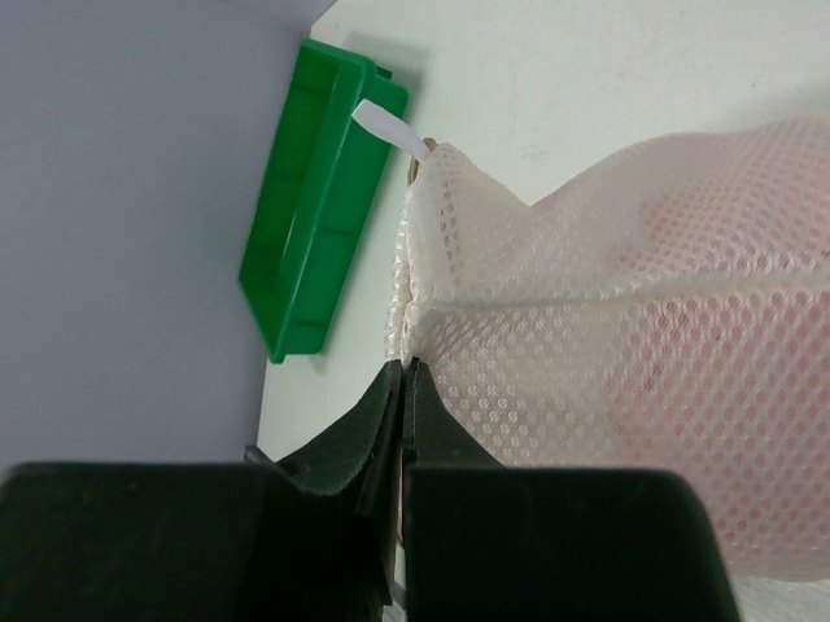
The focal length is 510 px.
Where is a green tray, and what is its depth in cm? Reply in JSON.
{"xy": [309, 275], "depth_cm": 59.2}
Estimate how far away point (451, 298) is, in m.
0.15
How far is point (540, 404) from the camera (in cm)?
16.3
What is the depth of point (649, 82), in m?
0.31
